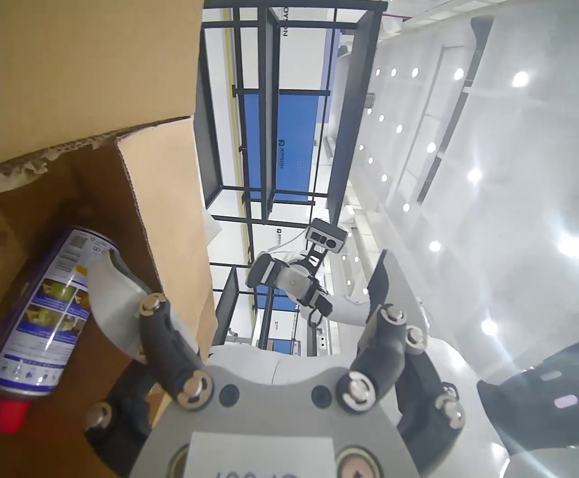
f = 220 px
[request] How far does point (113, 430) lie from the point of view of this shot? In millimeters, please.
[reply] 63 millimeters.
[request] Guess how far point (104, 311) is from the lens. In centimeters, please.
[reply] 8.0 centimeters.
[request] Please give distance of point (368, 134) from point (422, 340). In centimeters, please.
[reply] 694.4 centimeters.
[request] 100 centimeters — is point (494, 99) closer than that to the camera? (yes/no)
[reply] No.
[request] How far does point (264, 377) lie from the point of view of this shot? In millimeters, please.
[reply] 495 millimeters.
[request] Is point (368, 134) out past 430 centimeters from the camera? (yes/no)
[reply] Yes.
